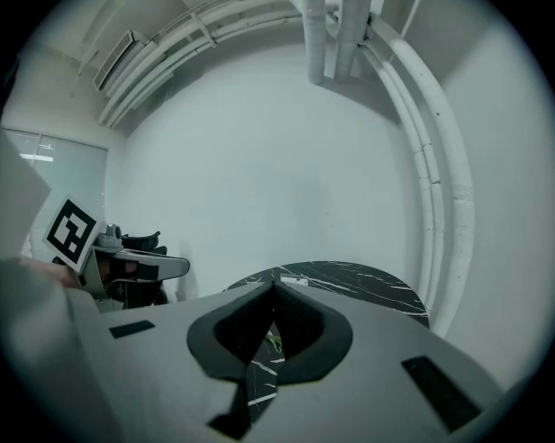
From where this photo was taken, how far away is the spot at pixel (167, 258) in centimeters? No need to be exact.
14 centimeters
Depth of the spot at pixel (259, 246) from the viewer in centimeters? No need to be exact.
91 centimeters
Depth to the spot at pixel (360, 296), please. Answer in centimeters. No need to be exact.
41 centimeters
What's the range from the camera to the spot at pixel (360, 168) in centimeters? No need to be exact.
73 centimeters
